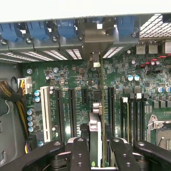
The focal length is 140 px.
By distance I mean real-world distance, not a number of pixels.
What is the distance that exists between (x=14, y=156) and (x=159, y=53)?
255 mm

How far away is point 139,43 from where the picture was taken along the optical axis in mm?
197

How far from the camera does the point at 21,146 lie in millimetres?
215

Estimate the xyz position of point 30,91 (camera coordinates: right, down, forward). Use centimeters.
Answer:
(-8.4, 0.8, 21.4)

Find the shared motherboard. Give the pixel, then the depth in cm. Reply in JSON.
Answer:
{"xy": [77, 76], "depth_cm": 22.0}

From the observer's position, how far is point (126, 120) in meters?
0.22

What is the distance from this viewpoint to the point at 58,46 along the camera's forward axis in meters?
0.11

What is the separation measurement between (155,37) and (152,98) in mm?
94

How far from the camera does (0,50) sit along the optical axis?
11.2 centimetres

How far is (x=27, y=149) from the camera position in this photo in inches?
7.89

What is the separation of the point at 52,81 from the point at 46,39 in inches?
4.72

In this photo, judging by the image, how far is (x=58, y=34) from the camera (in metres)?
0.11

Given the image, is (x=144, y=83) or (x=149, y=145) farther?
(x=144, y=83)

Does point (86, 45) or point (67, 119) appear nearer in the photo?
point (86, 45)

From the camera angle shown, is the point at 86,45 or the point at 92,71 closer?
the point at 86,45

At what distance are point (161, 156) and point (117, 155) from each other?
28mm

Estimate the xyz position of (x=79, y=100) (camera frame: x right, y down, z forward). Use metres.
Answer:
(-0.009, 0.024, 0.223)

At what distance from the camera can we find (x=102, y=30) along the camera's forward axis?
108 millimetres
